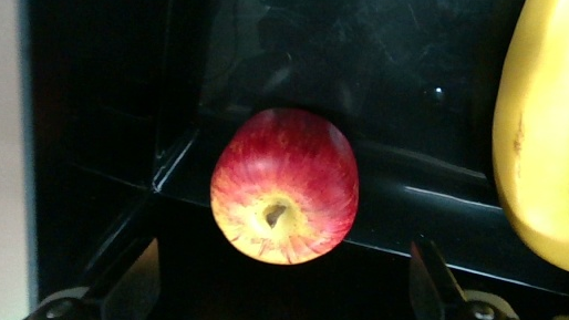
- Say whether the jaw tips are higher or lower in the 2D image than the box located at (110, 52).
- In the 2D image, the jaw tips appear lower than the box located at (110, 52).
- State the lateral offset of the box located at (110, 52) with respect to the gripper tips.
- The TCP must translate sideways to align with the box, by 7.5 cm left.
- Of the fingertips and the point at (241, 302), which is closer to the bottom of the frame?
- The point at (241, 302) is nearer the bottom of the frame than the fingertips.
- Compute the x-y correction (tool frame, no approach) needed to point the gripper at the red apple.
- To aim the arm at the red apple, jog it 0.2 cm left and 2.3 cm up.
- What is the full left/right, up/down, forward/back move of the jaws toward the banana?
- The arm brings its fingertips to the banana by translating the gripper 12.0 cm right, 6.1 cm up and 2.7 cm forward.
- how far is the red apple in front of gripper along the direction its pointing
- The fingertips would draw level with the red apple after a forward move of 2.6 cm.
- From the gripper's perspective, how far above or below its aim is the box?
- In the gripper frame, the vertical correction needed to align with the box is 8.1 cm up.
